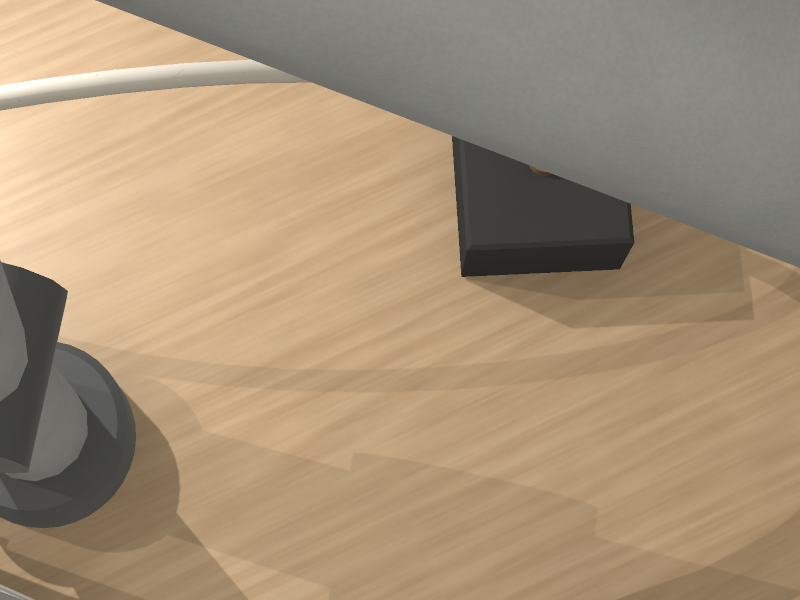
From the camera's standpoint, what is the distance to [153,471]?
0.75m

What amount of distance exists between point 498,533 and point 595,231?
5.78 inches

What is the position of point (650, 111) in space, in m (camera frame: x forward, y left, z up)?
(0.223, -0.035, 0.026)

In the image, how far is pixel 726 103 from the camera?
0.23 m

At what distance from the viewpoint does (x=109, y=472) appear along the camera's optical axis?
0.72 metres

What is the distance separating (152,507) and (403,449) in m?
0.12

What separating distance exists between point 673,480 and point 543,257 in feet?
0.40

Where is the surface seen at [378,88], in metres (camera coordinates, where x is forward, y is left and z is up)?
(0.216, 0.003, 0.028)

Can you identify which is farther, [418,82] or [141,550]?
[141,550]

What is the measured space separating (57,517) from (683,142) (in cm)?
53.7

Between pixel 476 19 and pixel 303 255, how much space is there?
1.887 feet

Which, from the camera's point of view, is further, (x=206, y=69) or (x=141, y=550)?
(x=141, y=550)

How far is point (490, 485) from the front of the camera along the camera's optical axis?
751 mm

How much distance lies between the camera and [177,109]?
79.7 cm

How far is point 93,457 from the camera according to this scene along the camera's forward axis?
28.19 inches

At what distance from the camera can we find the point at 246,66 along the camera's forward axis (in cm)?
60.2

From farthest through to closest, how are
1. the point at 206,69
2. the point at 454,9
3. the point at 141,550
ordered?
the point at 141,550, the point at 206,69, the point at 454,9

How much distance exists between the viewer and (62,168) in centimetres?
78.8

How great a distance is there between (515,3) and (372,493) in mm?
559

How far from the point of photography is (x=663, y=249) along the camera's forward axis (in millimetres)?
783

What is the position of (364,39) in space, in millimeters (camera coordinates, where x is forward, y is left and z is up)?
(206, 5, 33)

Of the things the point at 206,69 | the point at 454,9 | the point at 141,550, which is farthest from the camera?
the point at 141,550
